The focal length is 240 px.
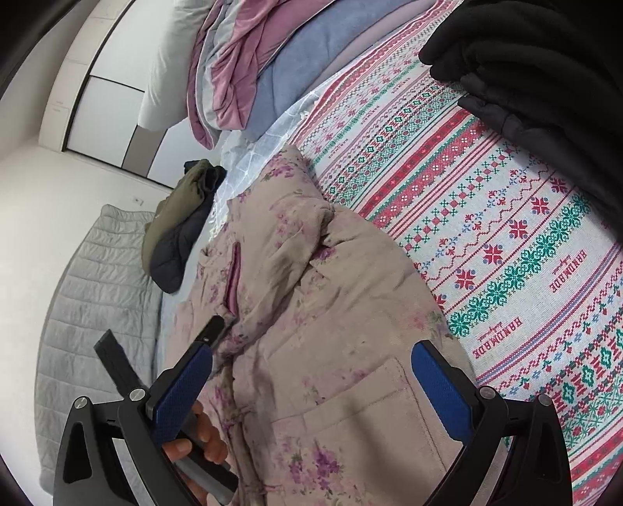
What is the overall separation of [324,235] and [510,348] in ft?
0.623

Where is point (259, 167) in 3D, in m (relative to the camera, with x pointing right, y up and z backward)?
(-0.131, 0.258, -0.548)

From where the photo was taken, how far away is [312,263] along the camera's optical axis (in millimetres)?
237

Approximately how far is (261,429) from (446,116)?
0.397 m

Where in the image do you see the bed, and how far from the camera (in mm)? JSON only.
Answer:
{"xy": [506, 218], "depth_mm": 130}

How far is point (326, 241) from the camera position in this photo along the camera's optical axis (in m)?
0.230

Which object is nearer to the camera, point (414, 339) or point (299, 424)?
point (414, 339)

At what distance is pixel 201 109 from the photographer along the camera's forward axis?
457 millimetres

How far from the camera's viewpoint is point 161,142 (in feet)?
4.975

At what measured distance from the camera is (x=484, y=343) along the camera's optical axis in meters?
0.123

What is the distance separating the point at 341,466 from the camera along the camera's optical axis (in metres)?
0.146

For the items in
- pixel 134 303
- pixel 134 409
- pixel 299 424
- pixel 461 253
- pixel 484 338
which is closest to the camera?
pixel 134 409

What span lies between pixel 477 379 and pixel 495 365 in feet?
0.049

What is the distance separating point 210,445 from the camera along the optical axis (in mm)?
174

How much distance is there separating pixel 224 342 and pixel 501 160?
0.377 metres

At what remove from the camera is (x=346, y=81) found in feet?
1.135

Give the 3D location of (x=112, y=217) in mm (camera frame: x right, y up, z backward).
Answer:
(-1316, 359, -1140)

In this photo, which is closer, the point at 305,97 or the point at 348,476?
the point at 348,476
